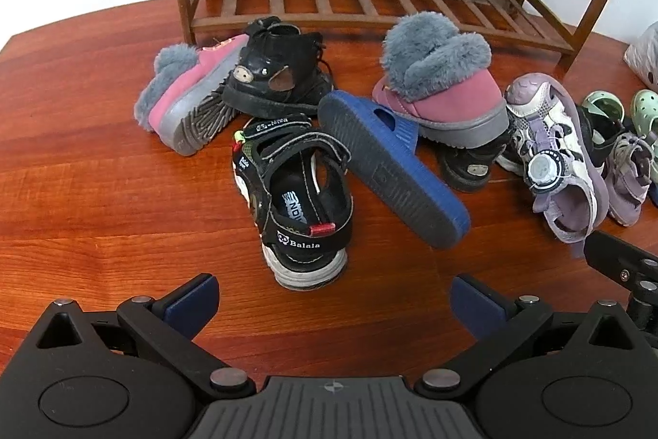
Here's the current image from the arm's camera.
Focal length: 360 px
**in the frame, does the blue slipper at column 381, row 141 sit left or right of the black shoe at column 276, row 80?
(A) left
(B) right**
B

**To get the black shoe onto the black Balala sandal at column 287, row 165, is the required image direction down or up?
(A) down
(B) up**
A

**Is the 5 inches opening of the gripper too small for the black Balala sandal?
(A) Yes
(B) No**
B

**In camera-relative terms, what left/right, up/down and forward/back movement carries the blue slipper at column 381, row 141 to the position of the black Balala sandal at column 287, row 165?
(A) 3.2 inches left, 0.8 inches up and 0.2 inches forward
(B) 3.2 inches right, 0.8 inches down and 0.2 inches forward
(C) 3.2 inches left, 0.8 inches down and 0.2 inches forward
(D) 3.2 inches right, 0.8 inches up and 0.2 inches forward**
C

